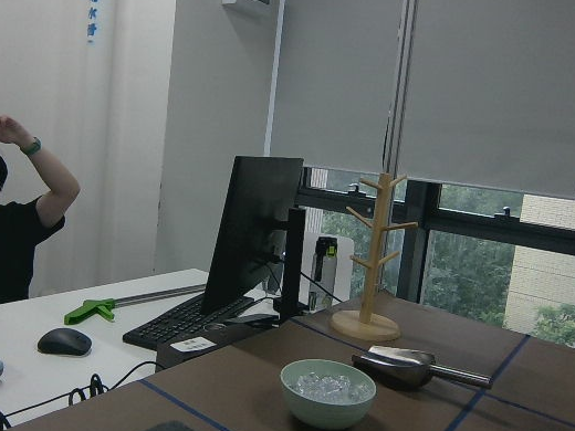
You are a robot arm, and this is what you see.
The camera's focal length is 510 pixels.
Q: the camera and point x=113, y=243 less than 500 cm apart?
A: Yes
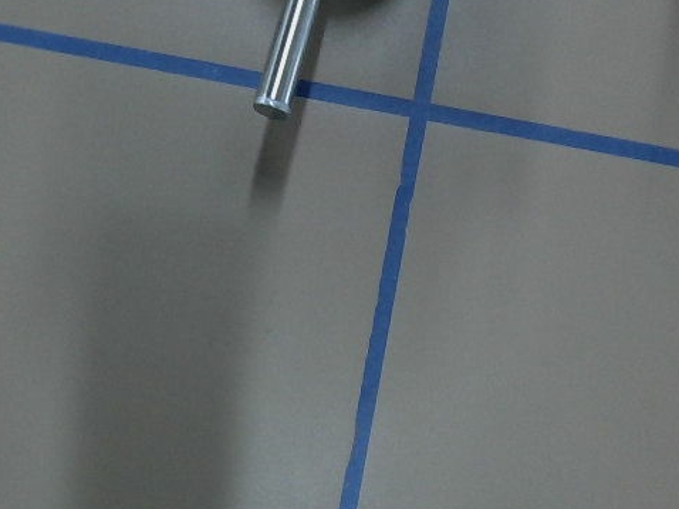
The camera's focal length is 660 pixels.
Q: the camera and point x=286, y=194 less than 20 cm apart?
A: No
